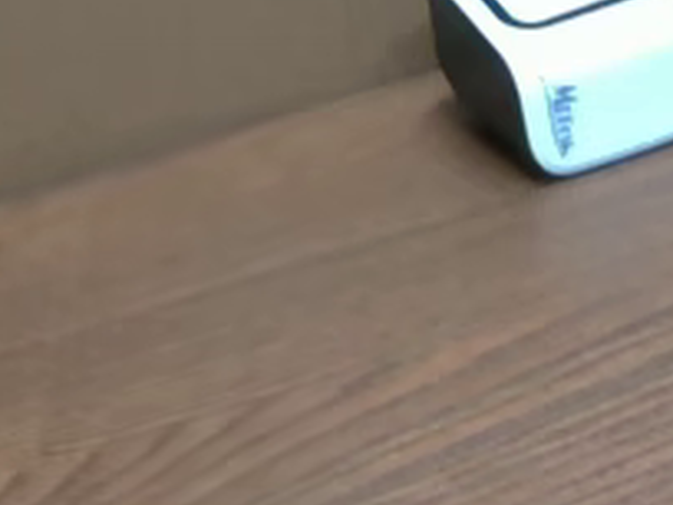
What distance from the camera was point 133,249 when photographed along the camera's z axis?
0.522 meters

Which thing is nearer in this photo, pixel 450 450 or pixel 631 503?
pixel 631 503

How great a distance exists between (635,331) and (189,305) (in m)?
0.179

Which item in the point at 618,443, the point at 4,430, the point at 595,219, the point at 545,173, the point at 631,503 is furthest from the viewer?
the point at 545,173

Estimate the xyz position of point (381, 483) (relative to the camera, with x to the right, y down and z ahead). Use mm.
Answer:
(13, 75, 352)

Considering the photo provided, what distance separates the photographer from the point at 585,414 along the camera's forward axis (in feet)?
1.202

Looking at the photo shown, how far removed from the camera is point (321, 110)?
0.621 meters

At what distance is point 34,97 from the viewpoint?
0.590m

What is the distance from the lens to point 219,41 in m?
0.604

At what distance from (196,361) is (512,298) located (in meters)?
0.125

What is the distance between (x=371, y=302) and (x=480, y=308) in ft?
0.144

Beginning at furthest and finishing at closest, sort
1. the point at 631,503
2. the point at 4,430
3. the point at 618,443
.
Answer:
the point at 4,430 > the point at 618,443 > the point at 631,503

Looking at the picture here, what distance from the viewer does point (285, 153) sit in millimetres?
582

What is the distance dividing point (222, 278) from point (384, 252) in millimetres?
72

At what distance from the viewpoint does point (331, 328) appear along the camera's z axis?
17.05 inches

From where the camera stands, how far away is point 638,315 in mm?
408

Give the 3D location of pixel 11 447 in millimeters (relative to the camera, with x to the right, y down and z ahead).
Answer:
(-126, 76, 400)

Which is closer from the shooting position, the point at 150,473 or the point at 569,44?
the point at 150,473

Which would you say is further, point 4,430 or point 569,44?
point 569,44

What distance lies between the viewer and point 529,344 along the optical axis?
404mm

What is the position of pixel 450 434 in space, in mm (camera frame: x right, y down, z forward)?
(36, 61, 368)

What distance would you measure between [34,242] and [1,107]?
0.093 metres

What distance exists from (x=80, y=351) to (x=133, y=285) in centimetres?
5.0
